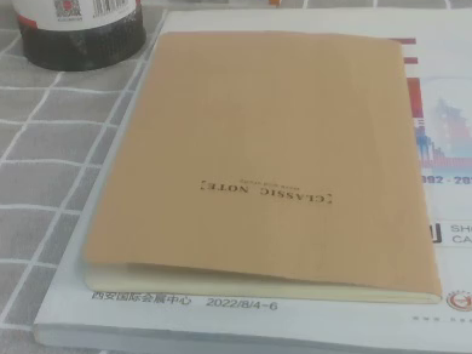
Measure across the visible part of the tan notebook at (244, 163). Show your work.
Real span ≈ 14.2 cm
Endpoints: (114, 158), (418, 170)
Span in the image = √((418 − 114)² + (170 − 158)²) = 304 px
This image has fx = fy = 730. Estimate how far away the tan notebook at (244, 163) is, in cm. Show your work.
Distance = focal length × real span / span in the image = 730 × 14.2 / 304 = 34.1 cm
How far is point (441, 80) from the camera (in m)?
0.41
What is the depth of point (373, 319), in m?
0.28
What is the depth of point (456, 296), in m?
0.29
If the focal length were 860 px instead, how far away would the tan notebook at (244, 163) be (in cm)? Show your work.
Distance = focal length × real span / span in the image = 860 × 14.2 / 304 = 40.2 cm
